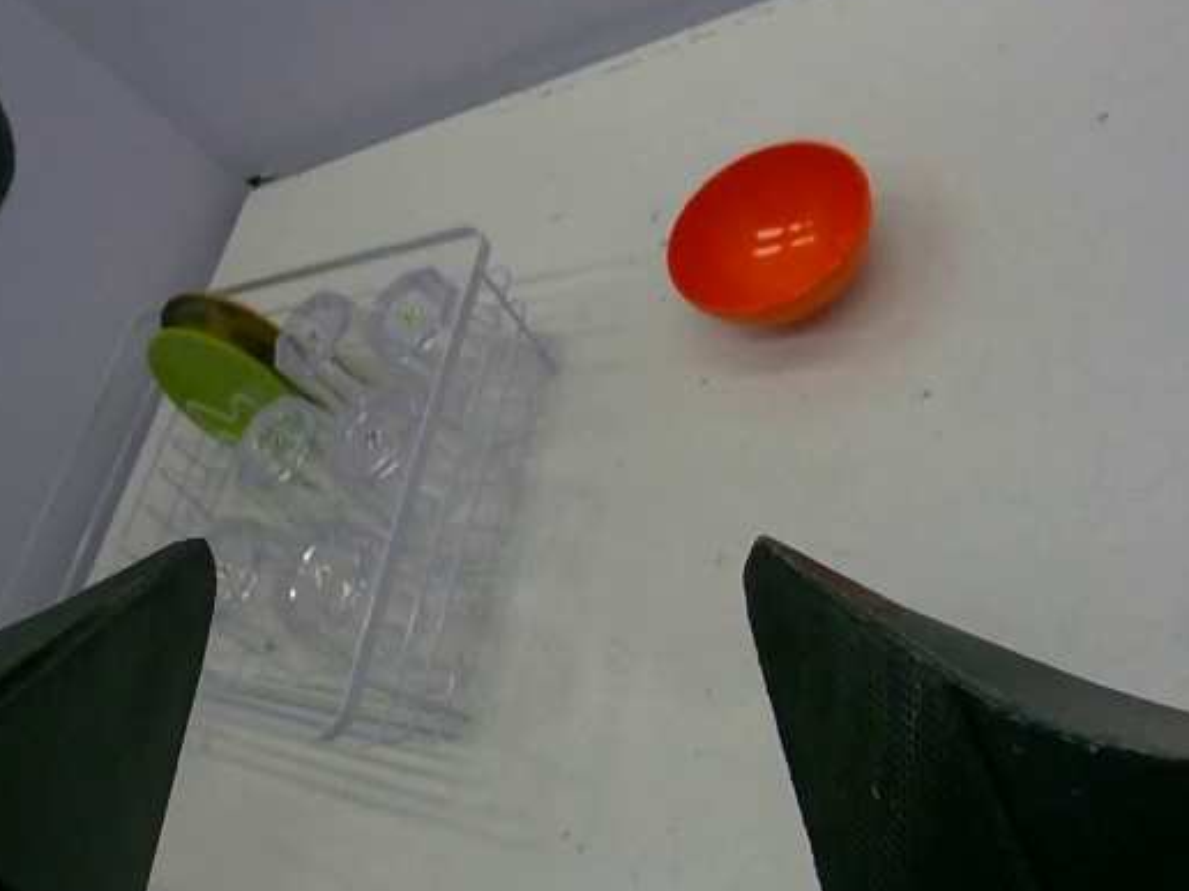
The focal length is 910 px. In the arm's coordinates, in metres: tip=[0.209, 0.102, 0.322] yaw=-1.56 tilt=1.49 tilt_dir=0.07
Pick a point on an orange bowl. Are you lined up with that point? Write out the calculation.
Orange bowl: pixel (768, 240)
Going straight down, the gripper lands at: (954, 827)
Error right in the picture ≈ -0.011 m
Error up in the picture ≈ 0.311 m
Picture right, in the arm's axes = (cos(yaw), sin(yaw)) = (cos(-1.56), sin(-1.56)) = (0.011, -1.000)
Picture up, in the arm's axes = (-sin(yaw), cos(yaw)) = (1.000, 0.011)
Move = error right * picture right + error up * picture up = -0.011 * (0.011, -1.000) + 0.311 * (1.000, 0.011) = (0.311, 0.014) m
Target = tip + move = (0.209, 0.102) + (0.311, 0.014) = (0.520, 0.116) m
Length of the move = sqrt(0.311^2 + 0.014^2) = 0.311 m
Lined up (within 0.02 m)? 0.311 >= 0.02, so no
